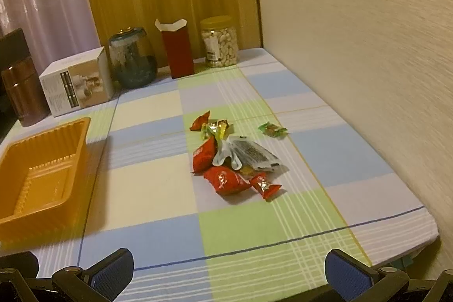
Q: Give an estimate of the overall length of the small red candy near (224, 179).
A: 2.1in.
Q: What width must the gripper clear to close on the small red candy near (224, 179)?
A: 1.4in.
